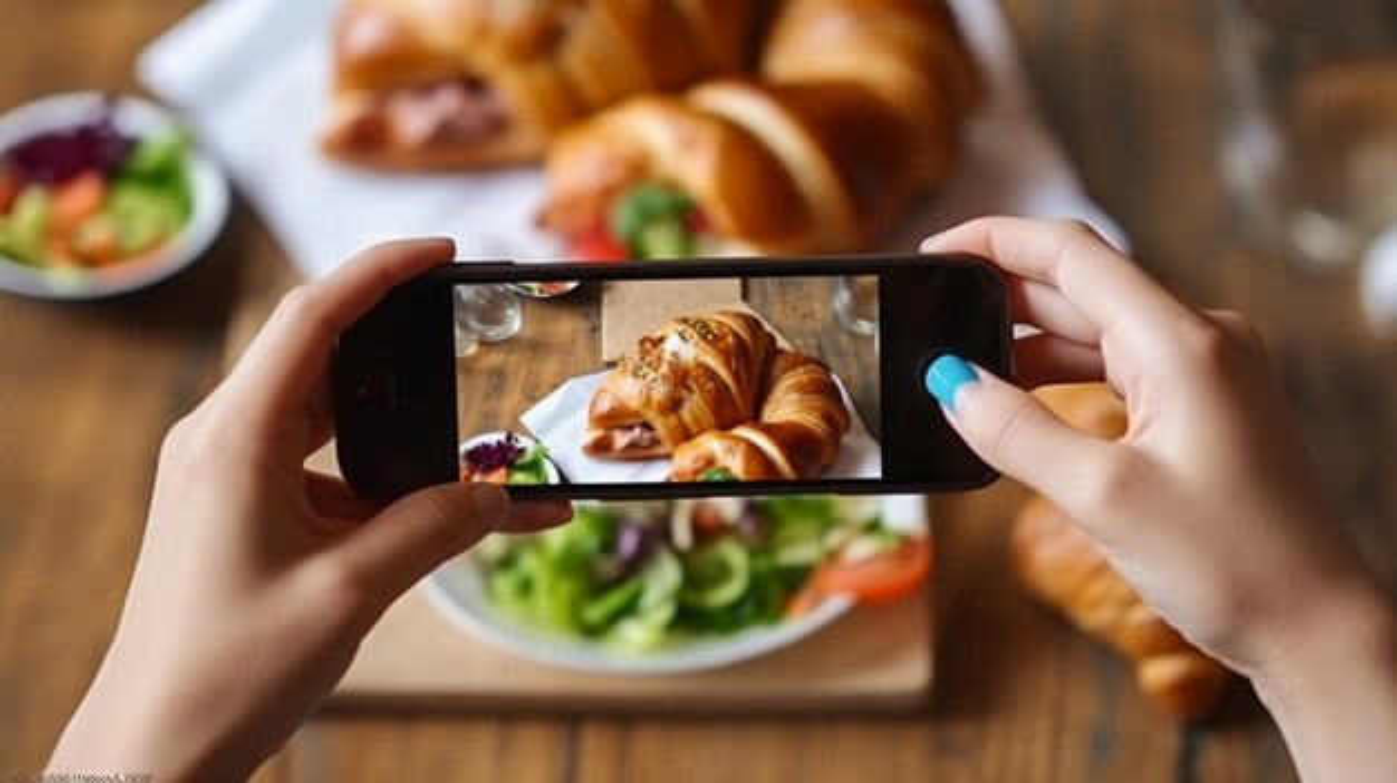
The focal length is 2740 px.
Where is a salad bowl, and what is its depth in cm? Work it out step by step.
Location: (661, 592)
Opposite edges: (438, 610), (925, 565)
Span in the image = sqrt((925 - 438)^2 + (610 - 565)^2) = 489 px
True span: about 20.6 cm
Distance = focal length * true span / span in the image = 2740 * 20.6 / 489 = 115.4 cm
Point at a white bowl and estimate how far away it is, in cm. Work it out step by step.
Location: (601, 656)
Opposite edges: (454, 625), (922, 532)
Span in the image = sqrt((922 - 454)^2 + (625 - 532)^2) = 477 px
True span: about 20.0 cm
Distance = focal length * true span / span in the image = 2740 * 20.0 / 477 = 114.9 cm
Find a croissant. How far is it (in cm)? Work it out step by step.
Location: (1099, 585)
Opposite edges: (1041, 393), (1183, 719)
Span in the image = sqrt((1183 - 1041)^2 + (719 - 393)^2) = 356 px
True span: about 14.8 cm
Distance = focal length * true span / span in the image = 2740 * 14.8 / 356 = 113.9 cm
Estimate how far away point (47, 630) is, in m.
1.190
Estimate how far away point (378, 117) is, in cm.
131.8
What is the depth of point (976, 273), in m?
0.926
